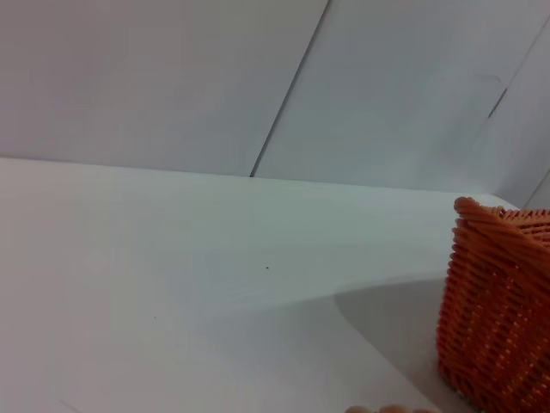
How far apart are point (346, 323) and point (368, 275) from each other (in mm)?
84

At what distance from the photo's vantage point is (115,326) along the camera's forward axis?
0.753 feet

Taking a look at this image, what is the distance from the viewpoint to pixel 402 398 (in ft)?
0.890

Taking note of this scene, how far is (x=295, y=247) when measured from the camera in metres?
0.381

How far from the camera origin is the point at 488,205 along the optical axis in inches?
32.19

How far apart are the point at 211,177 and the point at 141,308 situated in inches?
7.91

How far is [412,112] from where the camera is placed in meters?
0.578

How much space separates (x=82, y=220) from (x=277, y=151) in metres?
0.220

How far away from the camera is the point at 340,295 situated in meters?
0.345

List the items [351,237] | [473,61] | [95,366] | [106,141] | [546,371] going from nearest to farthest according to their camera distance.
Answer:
[95,366] < [546,371] < [106,141] < [351,237] < [473,61]

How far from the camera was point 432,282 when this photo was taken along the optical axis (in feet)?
1.421

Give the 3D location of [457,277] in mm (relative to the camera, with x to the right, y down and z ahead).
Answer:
(104, 38, 290)

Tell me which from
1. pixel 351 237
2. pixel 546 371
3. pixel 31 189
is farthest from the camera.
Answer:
pixel 351 237

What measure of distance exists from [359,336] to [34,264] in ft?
0.592

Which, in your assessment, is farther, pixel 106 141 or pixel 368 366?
pixel 106 141

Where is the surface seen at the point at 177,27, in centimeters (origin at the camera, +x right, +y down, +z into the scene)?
(-5.9, -11.6, 33.9)

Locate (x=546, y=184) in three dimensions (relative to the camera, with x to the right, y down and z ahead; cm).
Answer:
(53.0, -4.6, 101.4)

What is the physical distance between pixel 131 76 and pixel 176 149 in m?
0.074

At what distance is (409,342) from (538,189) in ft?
2.671

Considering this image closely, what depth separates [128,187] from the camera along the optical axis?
13.98 inches

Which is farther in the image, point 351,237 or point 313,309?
point 351,237

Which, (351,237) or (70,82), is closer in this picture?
(70,82)

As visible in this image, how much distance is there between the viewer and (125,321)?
23.5 centimetres
